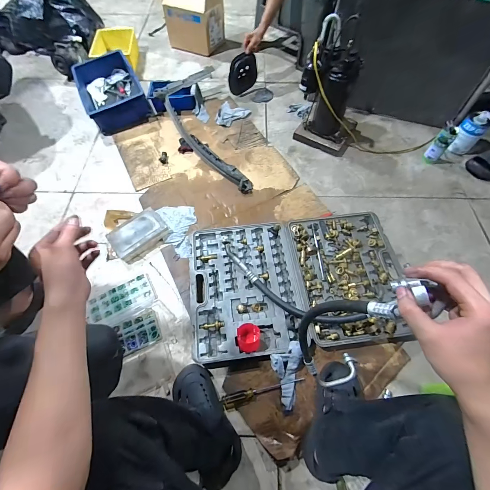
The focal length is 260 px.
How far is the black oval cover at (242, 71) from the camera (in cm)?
138.5
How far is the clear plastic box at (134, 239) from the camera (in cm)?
94.9
